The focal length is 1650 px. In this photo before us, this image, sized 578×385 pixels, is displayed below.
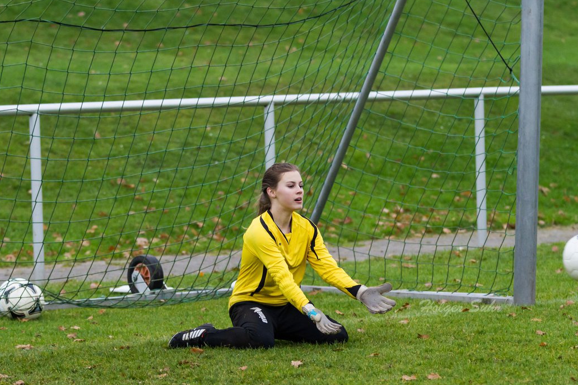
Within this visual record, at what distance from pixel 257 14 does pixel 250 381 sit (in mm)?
24705

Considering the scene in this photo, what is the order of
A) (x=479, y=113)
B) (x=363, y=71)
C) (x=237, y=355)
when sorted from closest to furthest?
(x=237, y=355), (x=363, y=71), (x=479, y=113)

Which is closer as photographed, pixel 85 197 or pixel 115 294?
pixel 115 294

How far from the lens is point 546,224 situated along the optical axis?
20.5 meters

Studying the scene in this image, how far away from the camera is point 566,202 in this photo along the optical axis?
2236cm

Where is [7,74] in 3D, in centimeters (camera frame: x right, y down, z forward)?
(-461, -194, 2697)

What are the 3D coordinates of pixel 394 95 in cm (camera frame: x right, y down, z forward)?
(98, -90, 1527)

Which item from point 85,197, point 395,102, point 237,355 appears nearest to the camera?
point 237,355

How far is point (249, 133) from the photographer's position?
25.0 m

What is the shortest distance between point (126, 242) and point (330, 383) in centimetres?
1136

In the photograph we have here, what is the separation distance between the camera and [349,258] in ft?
56.9

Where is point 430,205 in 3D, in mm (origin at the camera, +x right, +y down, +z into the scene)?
(1843, 171, 21463)

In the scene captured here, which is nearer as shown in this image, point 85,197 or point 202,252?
point 202,252

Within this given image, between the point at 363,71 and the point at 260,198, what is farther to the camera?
the point at 363,71

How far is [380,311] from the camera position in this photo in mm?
8958

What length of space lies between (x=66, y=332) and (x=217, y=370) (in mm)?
3444

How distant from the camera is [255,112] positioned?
974 inches

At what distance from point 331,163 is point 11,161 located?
10.3 meters

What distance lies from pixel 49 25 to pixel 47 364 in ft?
79.4

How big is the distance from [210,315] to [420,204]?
29.4 ft

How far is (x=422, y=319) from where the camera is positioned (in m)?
10.7

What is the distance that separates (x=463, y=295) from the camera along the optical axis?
12.0m

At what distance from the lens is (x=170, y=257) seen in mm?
17512
